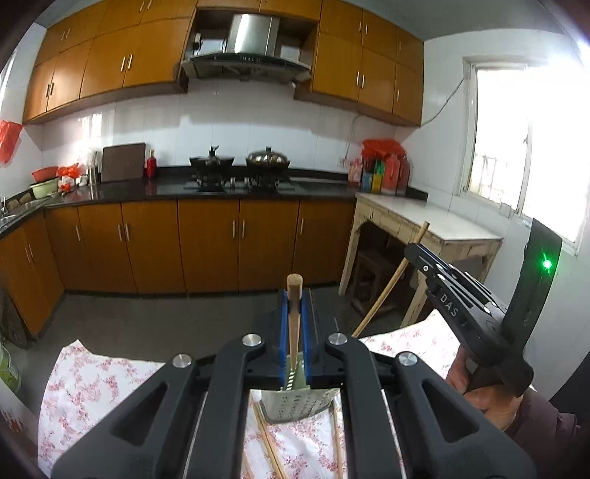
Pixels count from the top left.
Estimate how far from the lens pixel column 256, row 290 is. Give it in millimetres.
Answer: 1655 mm
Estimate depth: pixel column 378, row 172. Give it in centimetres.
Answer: 192.5 cm
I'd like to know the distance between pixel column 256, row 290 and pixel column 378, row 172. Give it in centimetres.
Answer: 147.8 cm
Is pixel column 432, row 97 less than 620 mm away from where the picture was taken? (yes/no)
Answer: no
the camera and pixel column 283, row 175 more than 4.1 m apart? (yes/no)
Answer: no
